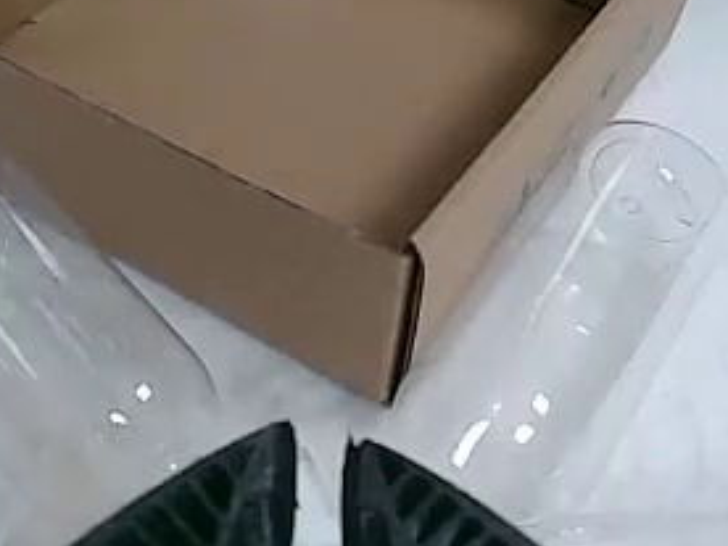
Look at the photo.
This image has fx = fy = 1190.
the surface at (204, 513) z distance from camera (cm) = 12
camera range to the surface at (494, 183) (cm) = 23
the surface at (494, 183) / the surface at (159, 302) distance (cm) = 9
